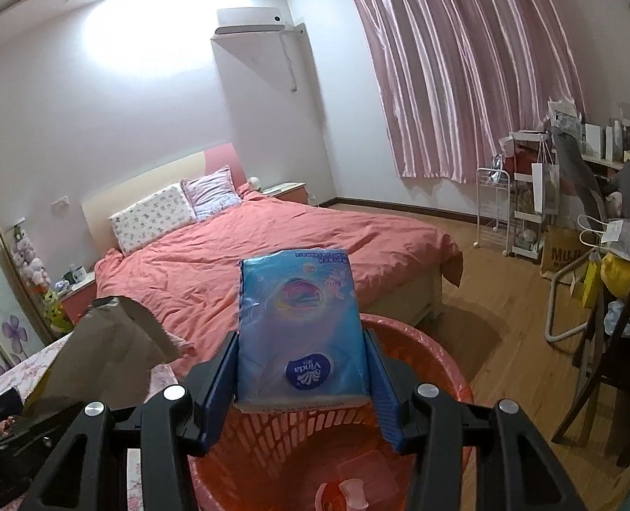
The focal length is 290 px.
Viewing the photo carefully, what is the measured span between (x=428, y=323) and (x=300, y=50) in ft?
10.41

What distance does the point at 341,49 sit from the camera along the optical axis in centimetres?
237.4

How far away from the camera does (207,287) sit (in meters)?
1.07

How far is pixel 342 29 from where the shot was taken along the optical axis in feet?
7.32

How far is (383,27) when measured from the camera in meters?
1.84

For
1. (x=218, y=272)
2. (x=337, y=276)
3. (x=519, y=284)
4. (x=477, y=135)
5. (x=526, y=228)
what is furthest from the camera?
(x=477, y=135)

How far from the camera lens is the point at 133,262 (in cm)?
163.3

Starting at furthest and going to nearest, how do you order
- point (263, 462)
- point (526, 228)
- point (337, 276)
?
point (526, 228), point (263, 462), point (337, 276)

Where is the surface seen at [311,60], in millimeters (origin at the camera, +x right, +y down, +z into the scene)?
(-23, -2241, 2723)

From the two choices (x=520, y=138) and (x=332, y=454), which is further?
(x=520, y=138)

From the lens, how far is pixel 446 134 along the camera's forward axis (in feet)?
6.53

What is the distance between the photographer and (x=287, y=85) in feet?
8.97

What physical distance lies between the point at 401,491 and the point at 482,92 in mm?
2232

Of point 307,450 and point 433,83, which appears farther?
point 433,83

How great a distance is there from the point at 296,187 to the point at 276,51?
1.65 m

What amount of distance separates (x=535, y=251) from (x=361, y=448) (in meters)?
1.76

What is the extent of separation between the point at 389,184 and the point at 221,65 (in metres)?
2.09

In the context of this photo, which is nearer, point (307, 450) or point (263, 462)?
point (263, 462)

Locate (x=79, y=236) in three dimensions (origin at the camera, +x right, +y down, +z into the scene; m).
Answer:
(-1.972, -0.182, 1.791)

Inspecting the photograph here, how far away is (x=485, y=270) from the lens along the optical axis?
5.049 feet

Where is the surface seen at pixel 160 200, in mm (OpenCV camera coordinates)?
(-1236, -456, 2032)

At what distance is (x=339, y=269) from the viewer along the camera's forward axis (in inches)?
4.90

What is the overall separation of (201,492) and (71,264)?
100.77 inches
